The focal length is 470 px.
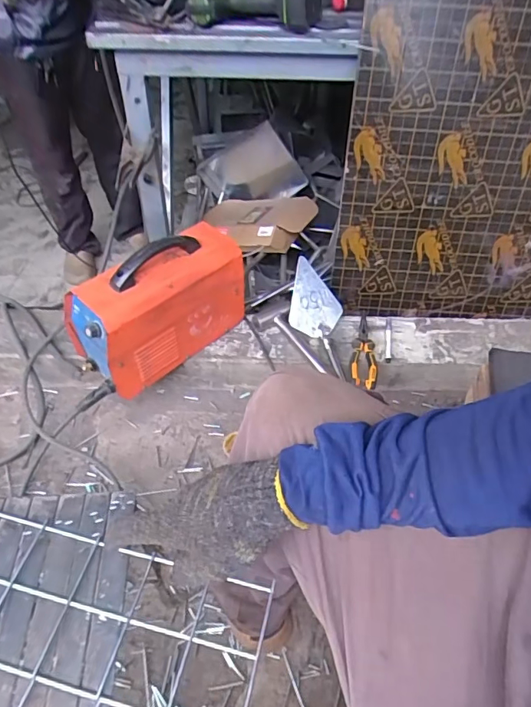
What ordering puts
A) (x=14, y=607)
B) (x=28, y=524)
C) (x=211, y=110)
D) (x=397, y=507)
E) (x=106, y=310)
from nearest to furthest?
(x=397, y=507)
(x=14, y=607)
(x=28, y=524)
(x=106, y=310)
(x=211, y=110)

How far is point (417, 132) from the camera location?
3.107ft

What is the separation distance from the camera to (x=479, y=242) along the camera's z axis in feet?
3.52

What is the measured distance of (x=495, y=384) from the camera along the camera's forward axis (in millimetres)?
719

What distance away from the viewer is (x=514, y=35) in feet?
2.75

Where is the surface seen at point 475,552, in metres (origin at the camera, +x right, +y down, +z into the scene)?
(0.160, 0.151, 0.360)

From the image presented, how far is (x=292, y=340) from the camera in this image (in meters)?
1.01

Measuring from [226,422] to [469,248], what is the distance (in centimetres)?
67.5

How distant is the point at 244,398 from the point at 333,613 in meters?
0.71

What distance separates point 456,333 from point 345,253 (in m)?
0.31

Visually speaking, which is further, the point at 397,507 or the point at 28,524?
the point at 28,524

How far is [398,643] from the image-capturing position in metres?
0.33

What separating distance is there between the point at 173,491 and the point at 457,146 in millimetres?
886

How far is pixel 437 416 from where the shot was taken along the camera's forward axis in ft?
1.17

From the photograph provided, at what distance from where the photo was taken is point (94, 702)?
0.37 meters

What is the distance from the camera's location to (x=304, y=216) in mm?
1611

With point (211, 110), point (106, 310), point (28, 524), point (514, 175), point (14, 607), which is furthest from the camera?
point (211, 110)

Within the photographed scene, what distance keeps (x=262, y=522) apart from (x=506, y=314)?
1035 millimetres

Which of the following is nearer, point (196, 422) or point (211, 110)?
point (196, 422)

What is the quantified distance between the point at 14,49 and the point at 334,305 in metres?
1.02

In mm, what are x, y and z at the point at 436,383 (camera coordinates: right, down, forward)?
(375, 65, 1040)

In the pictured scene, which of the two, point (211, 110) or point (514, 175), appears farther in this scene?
point (211, 110)

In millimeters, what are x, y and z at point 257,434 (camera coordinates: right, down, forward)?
(-7, 74, 434)
